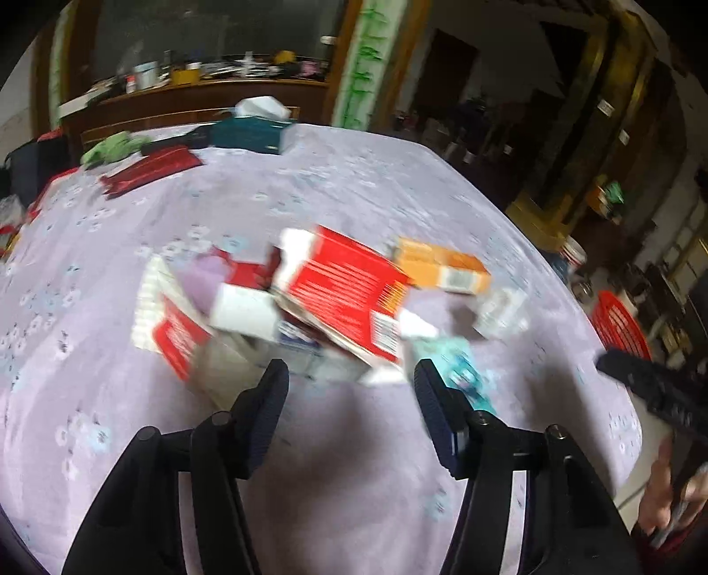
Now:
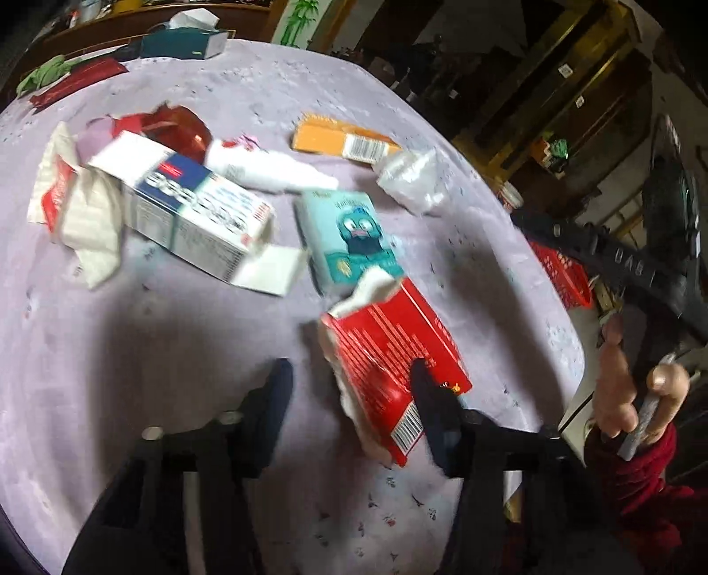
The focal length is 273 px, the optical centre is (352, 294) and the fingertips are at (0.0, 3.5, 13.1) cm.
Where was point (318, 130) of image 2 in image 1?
[415, 264]
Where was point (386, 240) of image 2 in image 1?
[483, 386]
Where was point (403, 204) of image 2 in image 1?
[495, 338]
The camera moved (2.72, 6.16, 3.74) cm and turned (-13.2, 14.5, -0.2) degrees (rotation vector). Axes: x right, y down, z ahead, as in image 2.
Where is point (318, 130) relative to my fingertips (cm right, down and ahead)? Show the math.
Match in image 1: (415, 264)
Lens distortion: too large to triangulate
Depth by eye ≈ 21.6 cm
Right of the camera ≈ -3.1 cm
Down from the camera ≈ -15.0 cm
Offset = (right, down, depth) − fingertips = (-3.1, -15.0, 21.6) − (0.0, 3.5, 13.1) = (-3.1, -18.5, 8.5) cm
Would the fingertips close on that exact spot? no
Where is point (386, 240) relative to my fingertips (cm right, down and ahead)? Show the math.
Match in image 1: (483, 386)
Lens distortion: too large to triangulate
Depth by eye ≈ 17.8 cm
Right of the camera = (x − centre x) × depth / focal length = (386 − 352) × 17.8 / 273 = 2.2 cm
Down from the camera = (y − centre y) × depth / focal length = (240 − 294) × 17.8 / 273 = -3.5 cm
Offset = (right, down, depth) − fingertips = (2.2, -3.5, 17.8) − (0.0, 3.5, 13.1) = (2.2, -7.0, 4.7) cm
Would the fingertips close on that exact spot? no
